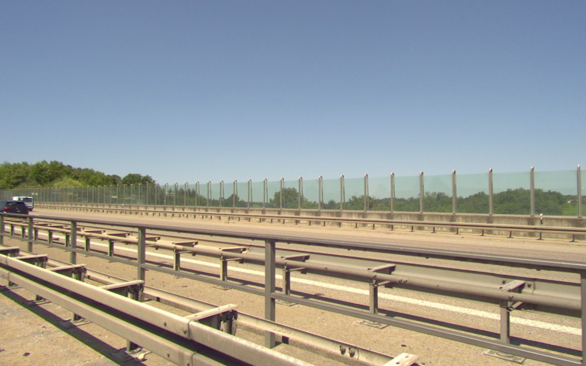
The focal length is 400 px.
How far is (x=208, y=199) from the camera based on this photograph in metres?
38.9

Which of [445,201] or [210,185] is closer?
[445,201]

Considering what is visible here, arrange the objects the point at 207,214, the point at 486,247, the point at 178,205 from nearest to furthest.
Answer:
the point at 486,247 < the point at 207,214 < the point at 178,205

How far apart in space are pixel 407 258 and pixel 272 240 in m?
7.35

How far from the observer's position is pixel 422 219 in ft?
78.5

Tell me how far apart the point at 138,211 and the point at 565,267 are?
43.1 meters

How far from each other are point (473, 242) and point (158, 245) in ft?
51.6

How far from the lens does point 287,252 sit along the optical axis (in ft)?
41.3

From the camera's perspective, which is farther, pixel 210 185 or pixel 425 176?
pixel 210 185

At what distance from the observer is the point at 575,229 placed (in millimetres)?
17783

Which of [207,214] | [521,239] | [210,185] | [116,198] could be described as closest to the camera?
[521,239]

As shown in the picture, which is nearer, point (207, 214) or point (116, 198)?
point (207, 214)

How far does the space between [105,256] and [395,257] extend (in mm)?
7840

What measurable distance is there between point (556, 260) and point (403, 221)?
1254 centimetres

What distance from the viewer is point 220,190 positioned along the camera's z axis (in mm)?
37510

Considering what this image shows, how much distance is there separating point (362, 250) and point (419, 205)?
39.0ft

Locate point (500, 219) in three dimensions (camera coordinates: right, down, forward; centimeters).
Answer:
(1107, 191, 2102)

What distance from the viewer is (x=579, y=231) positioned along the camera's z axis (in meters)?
17.8

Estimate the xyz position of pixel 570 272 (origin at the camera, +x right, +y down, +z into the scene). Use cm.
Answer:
(650, 204, 917)

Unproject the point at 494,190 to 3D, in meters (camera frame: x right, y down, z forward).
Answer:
(10.94, 0.41, 21.45)

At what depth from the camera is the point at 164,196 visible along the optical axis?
44355mm

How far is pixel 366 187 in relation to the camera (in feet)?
88.0

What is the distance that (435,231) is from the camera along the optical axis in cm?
2326
